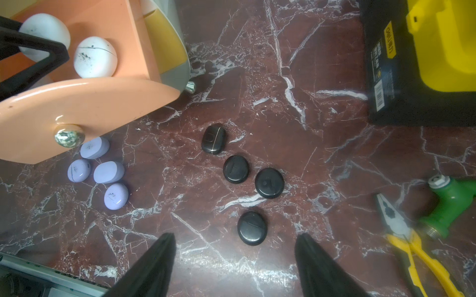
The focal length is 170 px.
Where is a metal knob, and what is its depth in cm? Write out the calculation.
Location: (70, 136)
Edge pixels: (69, 124), (69, 147)
Span in pixels = 147 - 124 = 23 px
Physical span ≈ 2.2 cm
Distance from the camera = focal length · physical span / span in pixels = 170 · 2.2 / 23 = 16.3 cm
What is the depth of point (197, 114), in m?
0.366
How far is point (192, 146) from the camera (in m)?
0.350
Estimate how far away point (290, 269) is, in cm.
26.1
